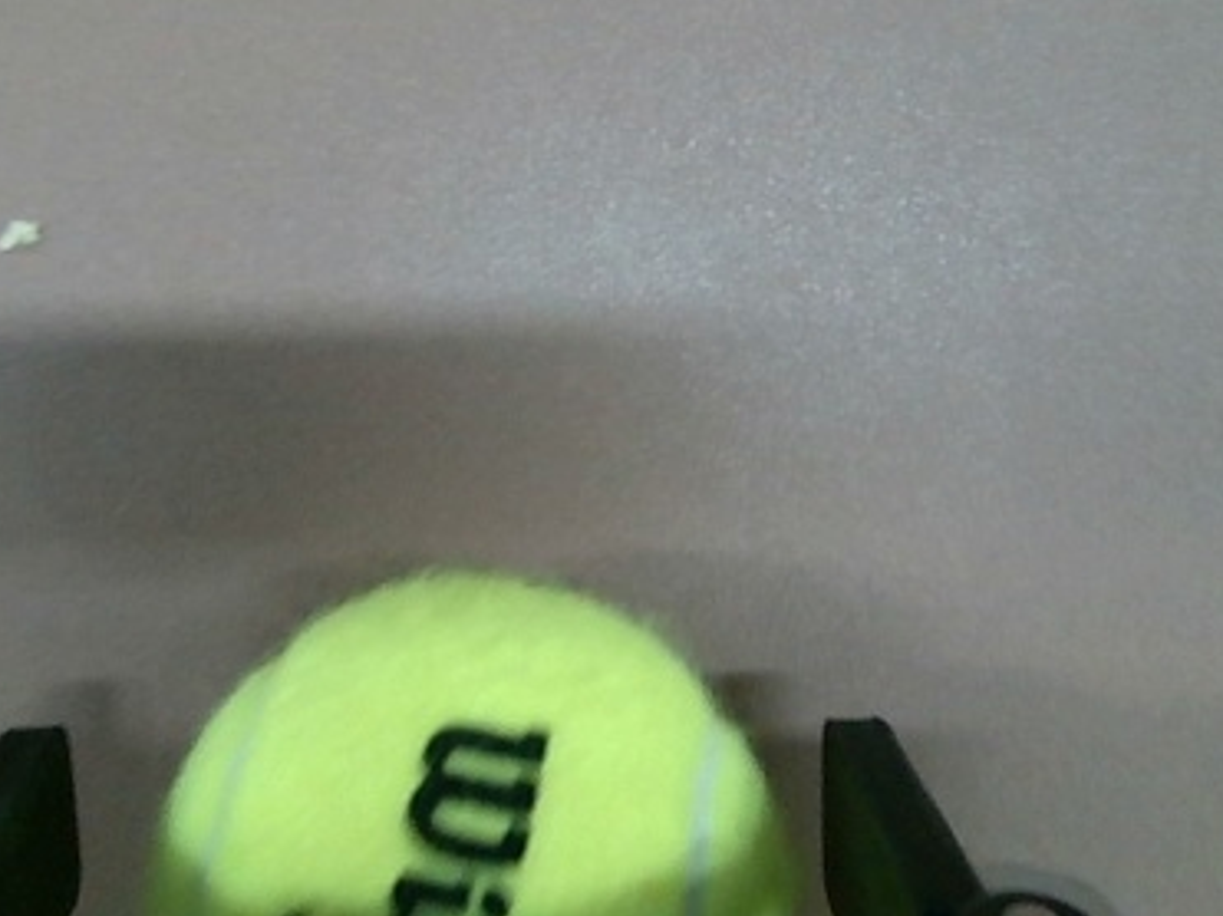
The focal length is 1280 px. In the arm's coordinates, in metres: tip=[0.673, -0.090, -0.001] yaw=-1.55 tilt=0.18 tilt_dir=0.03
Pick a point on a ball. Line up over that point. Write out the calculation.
Ball: pixel (466, 861)
Spot straight below the gripper: (451, 755)
Offset right in the image ≈ 0.004 m
Offset up in the image ≈ 0.002 m
Image right, in the arm's axes = (cos(yaw), sin(yaw)) = (cos(-1.55), sin(-1.55)) = (0.021, -1.000)
Image up, in the arm's axes = (-sin(yaw), cos(yaw)) = (1.000, 0.021)
Move = offset right × image right + offset up × image up = 0.004 × (0.021, -1.000) + 0.002 × (1.000, 0.021) = (0.002, -0.004) m
New position = tip + move = (0.673, -0.090) + (0.002, -0.004) = (0.675, -0.094) m
Distance to move = √(0.002² + (-0.004)²) = 0.004 m
Lined up to begin with (within 0.02 m)? 0.004 < 0.02, so yes
